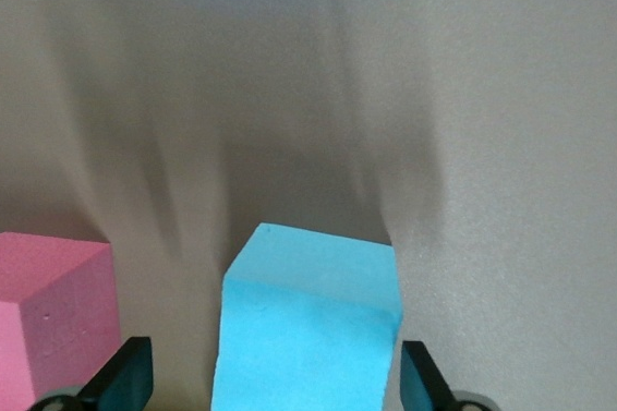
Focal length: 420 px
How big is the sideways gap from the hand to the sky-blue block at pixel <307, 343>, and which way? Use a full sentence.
Centering the tool tip on the sky-blue block at pixel <307, 343> calls for a sideways translation of 1.2 cm right.

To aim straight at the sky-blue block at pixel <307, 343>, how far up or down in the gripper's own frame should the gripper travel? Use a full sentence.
The vertical component of the sky-blue block at pixel <307, 343>'s offset from the gripper axis, in the wrist image, is 1.8 cm up.

